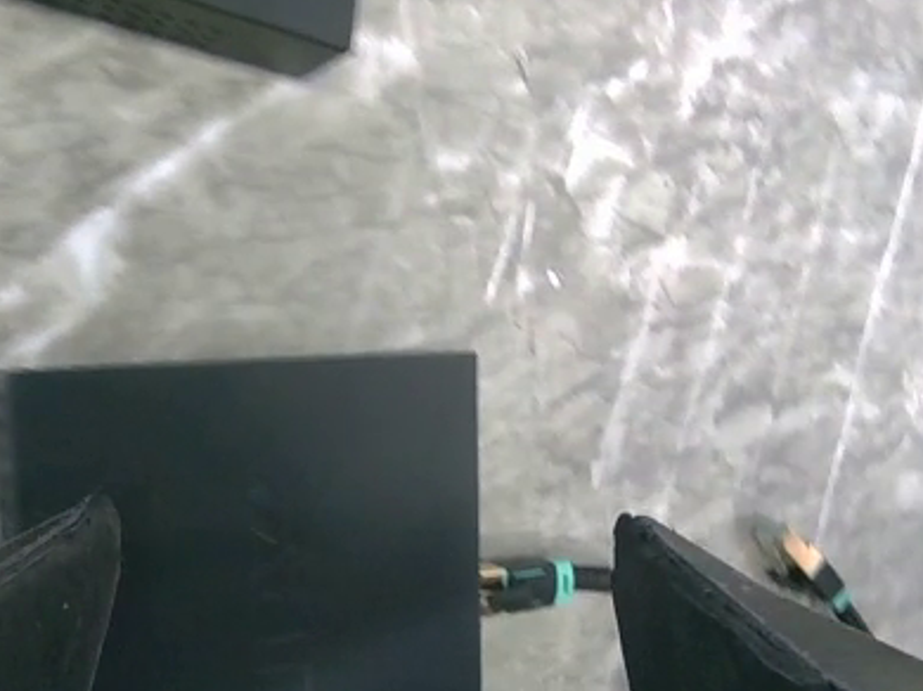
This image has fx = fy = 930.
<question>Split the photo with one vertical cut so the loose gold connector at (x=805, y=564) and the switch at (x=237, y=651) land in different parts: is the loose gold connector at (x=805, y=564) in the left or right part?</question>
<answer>right</answer>
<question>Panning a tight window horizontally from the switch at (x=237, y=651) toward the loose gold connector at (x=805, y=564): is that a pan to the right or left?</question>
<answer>right</answer>
